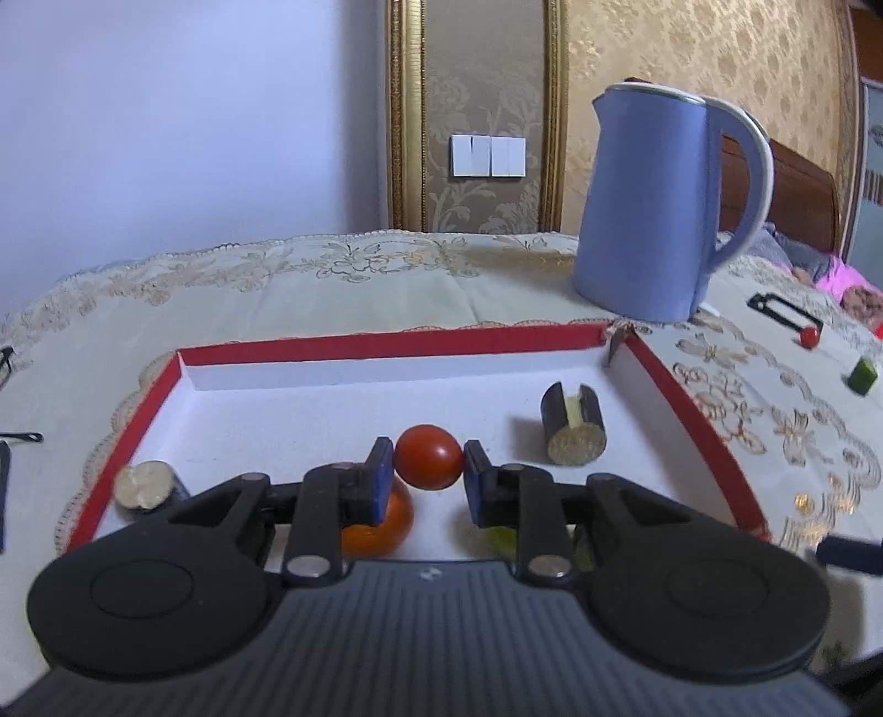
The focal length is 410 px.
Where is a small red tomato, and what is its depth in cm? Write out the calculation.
Position in the image: (427, 459)
Opposite edges: (427, 424), (427, 490)
Span in pixels = 490 - 424 = 66 px
Physical span ≈ 2.3 cm
Depth = focal length · physical span / span in pixels = 410 · 2.3 / 66 = 14.3 cm
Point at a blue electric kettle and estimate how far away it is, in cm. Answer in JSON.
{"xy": [648, 255], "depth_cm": 33.4}
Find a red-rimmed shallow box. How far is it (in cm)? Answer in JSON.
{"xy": [286, 407], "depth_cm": 24.5}
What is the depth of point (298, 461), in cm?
20.8
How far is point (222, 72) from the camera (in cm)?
61.6
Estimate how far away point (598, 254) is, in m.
0.373
